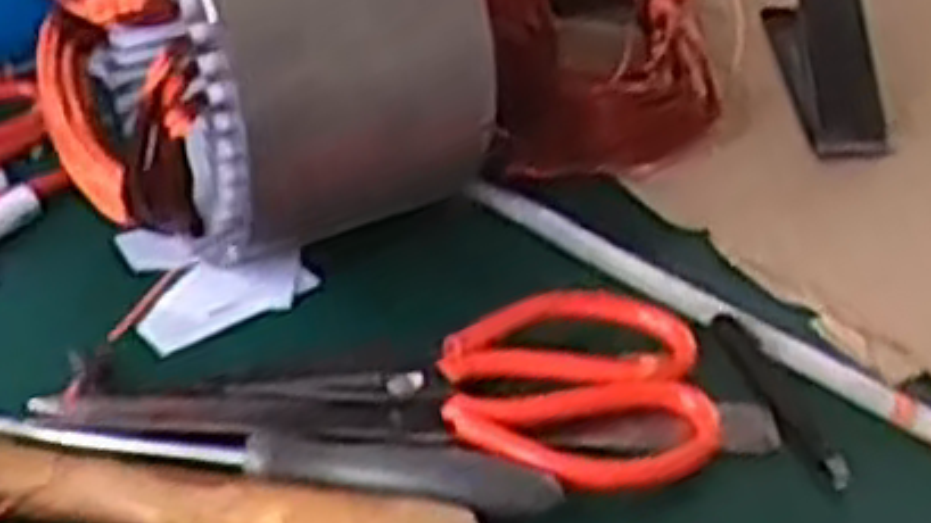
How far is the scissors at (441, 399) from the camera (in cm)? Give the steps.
Edges: (30, 407), (717, 407)
Physical size across the view ≈ 24.4 cm
Size in the image = 717 - 30 = 687 px
Focal length ≈ 1560 px
Distance = focal length · physical size / size in the image = 1560 · 24.4 / 687 = 55.4 cm
